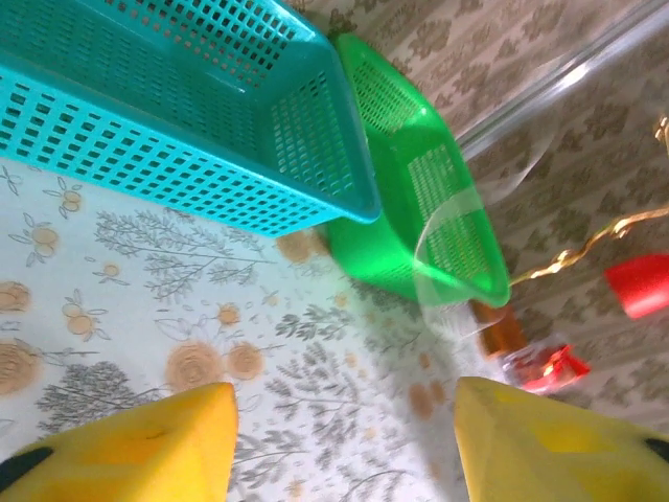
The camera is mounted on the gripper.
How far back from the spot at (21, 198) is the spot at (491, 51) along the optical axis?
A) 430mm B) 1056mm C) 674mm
A) 430mm
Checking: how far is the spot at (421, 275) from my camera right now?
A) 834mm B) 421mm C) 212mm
B) 421mm
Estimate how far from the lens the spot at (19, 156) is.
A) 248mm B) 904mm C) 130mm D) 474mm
A) 248mm
